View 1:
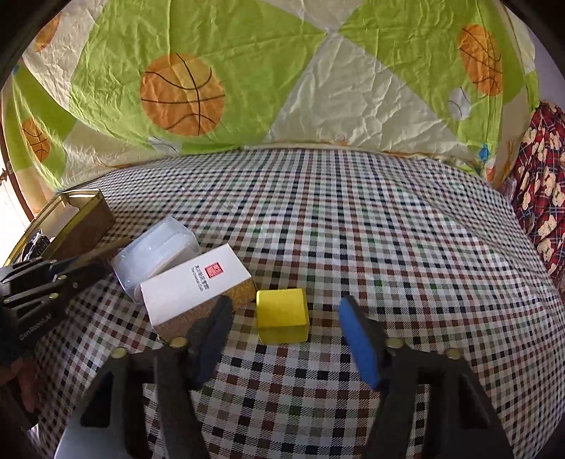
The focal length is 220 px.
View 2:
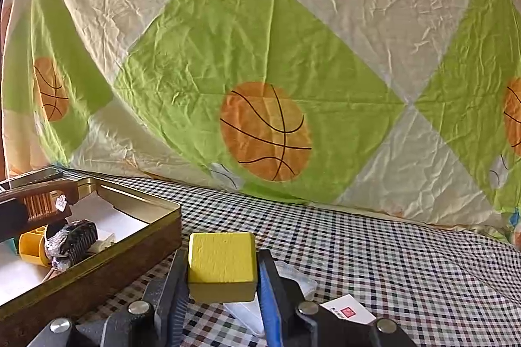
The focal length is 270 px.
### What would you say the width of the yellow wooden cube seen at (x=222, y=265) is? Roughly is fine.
around 3 cm

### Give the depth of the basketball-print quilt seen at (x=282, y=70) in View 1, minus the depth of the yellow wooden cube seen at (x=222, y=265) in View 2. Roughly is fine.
13 cm

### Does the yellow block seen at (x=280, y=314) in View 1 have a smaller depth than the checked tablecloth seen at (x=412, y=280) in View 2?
yep

